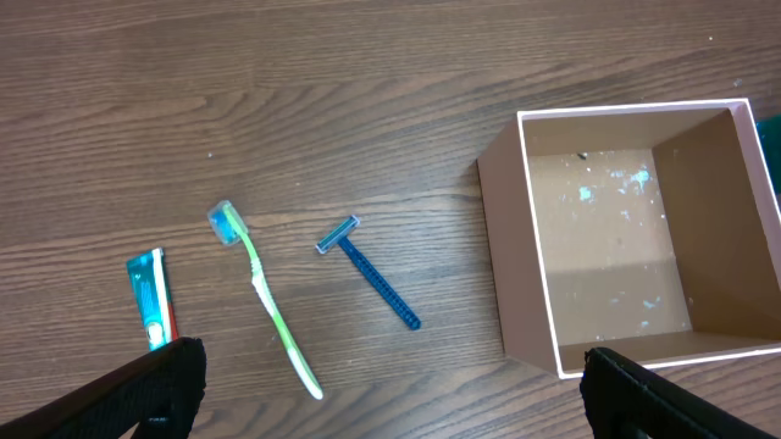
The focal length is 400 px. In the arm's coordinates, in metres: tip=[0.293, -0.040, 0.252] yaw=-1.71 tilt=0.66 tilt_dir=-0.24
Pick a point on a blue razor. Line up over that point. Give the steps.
Blue razor: pixel (337, 237)
Going straight down, the gripper lands at: (366, 317)
Offset right in the picture ≈ -0.028 m
Offset up in the picture ≈ 0.069 m
Picture right, in the arm's axes = (cos(yaw), sin(yaw)) = (cos(-1.71), sin(-1.71)) = (-0.139, -0.990)
Picture up, in the arm's axes = (-sin(yaw), cos(yaw)) = (0.990, -0.139)
Move = offset right × picture right + offset up × picture up = -0.028 × (-0.139, -0.990) + 0.069 × (0.990, -0.139) = (0.072, 0.018) m
Goal = tip + move = (0.293, -0.040) + (0.072, 0.018) = (0.365, -0.022) m
Length of the move = √(0.072² + 0.018²) = 0.074 m
Already lined up (within 0.02 m)? 0.074 ≥ 0.02, so no
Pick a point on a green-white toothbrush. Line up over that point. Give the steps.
Green-white toothbrush: pixel (228, 226)
Going straight down, the gripper lands at: (366, 317)
Offset right in the picture ≈ -0.123 m
Offset up in the picture ≈ 0.077 m
Picture right, in the arm's axes = (cos(yaw), sin(yaw)) = (cos(-1.71), sin(-1.71)) = (-0.139, -0.990)
Picture up, in the arm's axes = (-sin(yaw), cos(yaw)) = (0.990, -0.139)
Move = offset right × picture right + offset up × picture up = -0.123 × (-0.139, -0.990) + 0.077 × (0.990, -0.139) = (0.093, 0.111) m
Goal = tip + move = (0.293, -0.040) + (0.093, 0.111) = (0.386, 0.071) m
Length of the move = √(0.093² + 0.111²) = 0.145 m
Already lined up (within 0.02 m)? 0.145 ≥ 0.02, so no
